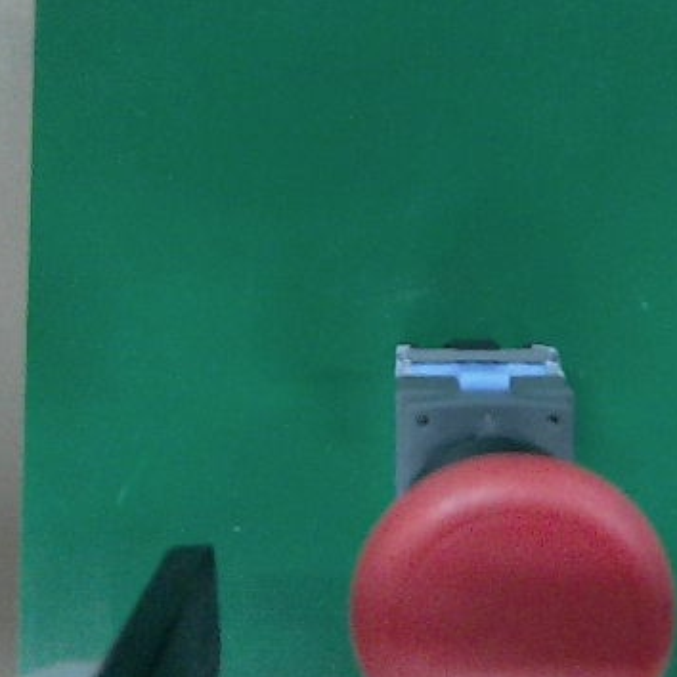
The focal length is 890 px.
depth of the red button - 13 cm
